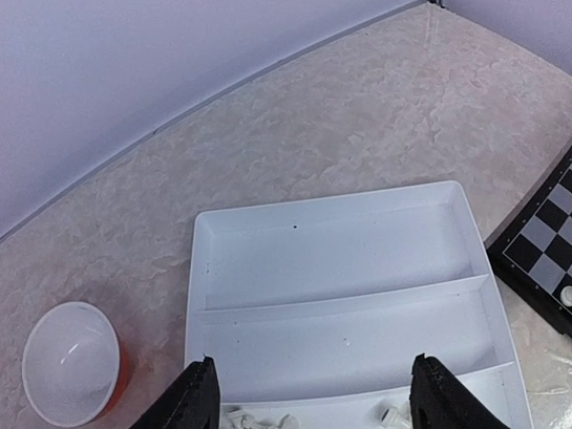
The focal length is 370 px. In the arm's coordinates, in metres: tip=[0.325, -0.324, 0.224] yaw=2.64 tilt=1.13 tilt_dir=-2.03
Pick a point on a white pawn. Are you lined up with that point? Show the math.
White pawn: at (570, 296)
Spot straight below the gripper: (336, 421)
Gap right in the picture ≈ 0.221 m
Gap up in the picture ≈ 0.076 m
Picture right, in the arm's axes = (cos(yaw), sin(yaw)) = (cos(2.64), sin(2.64)) = (-0.877, 0.481)
Picture up, in the arm's axes = (-sin(yaw), cos(yaw)) = (-0.481, -0.877)
Move = gap right × picture right + gap up × picture up = 0.221 × (-0.877, 0.481) + 0.076 × (-0.481, -0.877) = (-0.230, 0.040) m
New position = tip + move = (0.325, -0.324) + (-0.230, 0.040) = (0.095, -0.284) m
Distance to move = √((-0.230)² + 0.040²) = 0.233 m
Lined up (within 0.02 m)? 0.233 ≥ 0.02, so no
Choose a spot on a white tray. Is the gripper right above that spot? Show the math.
White tray: at (318, 296)
Spot straight below the gripper: (336, 421)
Gap right in the picture ≈ -0.012 m
Gap up in the picture ≈ 0.115 m
Picture right, in the arm's axes = (cos(yaw), sin(yaw)) = (cos(2.64), sin(2.64)) = (-0.877, 0.481)
Picture up, in the arm's axes = (-sin(yaw), cos(yaw)) = (-0.481, -0.877)
Move = gap right × picture right + gap up × picture up = -0.012 × (-0.877, 0.481) + 0.115 × (-0.481, -0.877) = (-0.045, -0.107) m
New position = tip + move = (0.325, -0.324) + (-0.045, -0.107) = (0.280, -0.431) m
Distance to move = √((-0.045)² + (-0.107)²) = 0.116 m
Lined up (within 0.02 m)? 0.116 ≥ 0.02, so no
